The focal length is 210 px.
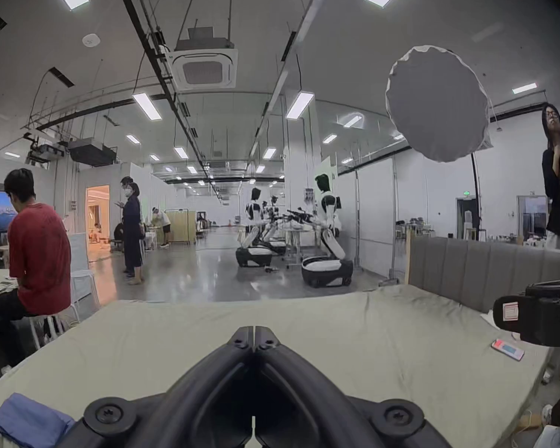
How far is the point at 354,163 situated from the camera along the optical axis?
32.859 ft

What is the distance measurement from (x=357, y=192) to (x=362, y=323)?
3252 mm

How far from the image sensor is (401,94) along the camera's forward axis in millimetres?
1245

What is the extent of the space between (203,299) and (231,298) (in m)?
0.345

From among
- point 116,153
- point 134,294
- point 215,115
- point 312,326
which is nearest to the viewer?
point 312,326

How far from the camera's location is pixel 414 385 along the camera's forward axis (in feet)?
1.308

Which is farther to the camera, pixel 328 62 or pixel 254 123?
pixel 254 123

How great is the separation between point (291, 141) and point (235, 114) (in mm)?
2624

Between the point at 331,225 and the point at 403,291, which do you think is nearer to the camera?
the point at 403,291

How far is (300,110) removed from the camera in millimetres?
4564

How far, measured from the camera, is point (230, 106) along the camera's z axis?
682.1 centimetres

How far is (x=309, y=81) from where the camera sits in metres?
5.626

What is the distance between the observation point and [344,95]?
20.978 feet

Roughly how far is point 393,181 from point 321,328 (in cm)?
266.6

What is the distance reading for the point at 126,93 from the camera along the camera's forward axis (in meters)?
4.166

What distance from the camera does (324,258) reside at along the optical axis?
305.0 cm

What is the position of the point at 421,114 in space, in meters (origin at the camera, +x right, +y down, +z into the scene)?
(1.049, -0.804, 1.206)

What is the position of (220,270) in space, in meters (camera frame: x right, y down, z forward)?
(-1.137, 0.897, 3.878)

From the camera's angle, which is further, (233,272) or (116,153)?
(116,153)

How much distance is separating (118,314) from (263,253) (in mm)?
3337

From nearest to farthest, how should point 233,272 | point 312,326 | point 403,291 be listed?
point 312,326, point 403,291, point 233,272

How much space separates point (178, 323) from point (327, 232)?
95.86 inches

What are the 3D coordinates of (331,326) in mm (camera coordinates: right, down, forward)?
(230, 433, 820)
